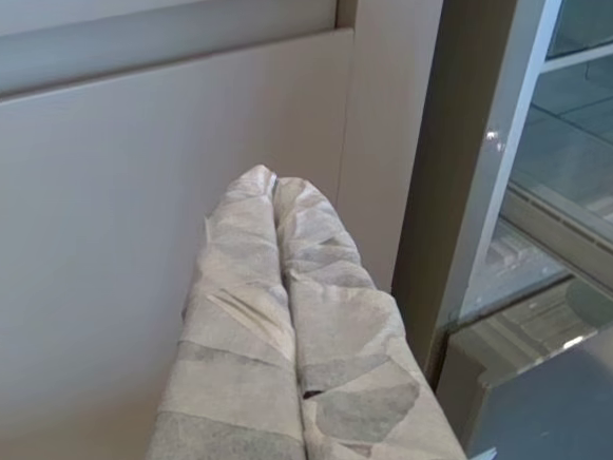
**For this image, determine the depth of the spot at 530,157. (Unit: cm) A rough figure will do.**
Approx. 69 cm.

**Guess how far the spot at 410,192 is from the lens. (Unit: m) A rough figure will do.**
Approx. 0.57 m.

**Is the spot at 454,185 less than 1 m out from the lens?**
Yes.

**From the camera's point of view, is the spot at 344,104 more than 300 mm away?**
Yes.

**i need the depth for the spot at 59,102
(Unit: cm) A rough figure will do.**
Approx. 32 cm.

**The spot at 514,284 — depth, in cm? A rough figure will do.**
Approx. 64 cm.

